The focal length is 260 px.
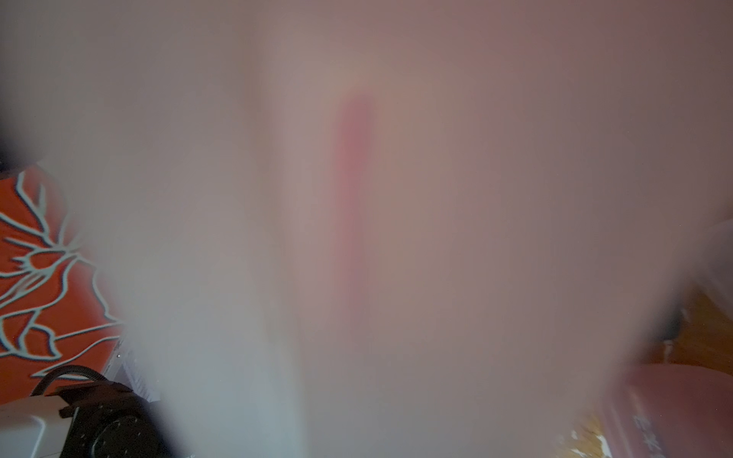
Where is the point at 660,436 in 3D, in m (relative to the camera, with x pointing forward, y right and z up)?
(0.158, 0.186, -0.123)

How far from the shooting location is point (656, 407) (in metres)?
0.164

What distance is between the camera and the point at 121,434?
0.737 ft

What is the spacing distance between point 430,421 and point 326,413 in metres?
0.076

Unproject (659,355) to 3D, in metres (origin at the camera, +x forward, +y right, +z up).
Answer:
(0.172, 0.202, -0.083)

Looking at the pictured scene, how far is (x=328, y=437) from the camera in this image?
201 mm

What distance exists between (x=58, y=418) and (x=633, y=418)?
0.423m

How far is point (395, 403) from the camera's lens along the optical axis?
191mm

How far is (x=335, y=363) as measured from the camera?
182mm

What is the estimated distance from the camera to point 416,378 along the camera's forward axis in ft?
0.588

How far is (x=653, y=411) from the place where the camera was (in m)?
0.164

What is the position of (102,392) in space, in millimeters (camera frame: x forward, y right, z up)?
(233, -233, -144)

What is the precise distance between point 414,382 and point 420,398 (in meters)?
0.010

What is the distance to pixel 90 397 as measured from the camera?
0.225 meters

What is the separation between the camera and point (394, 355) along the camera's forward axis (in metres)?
0.181
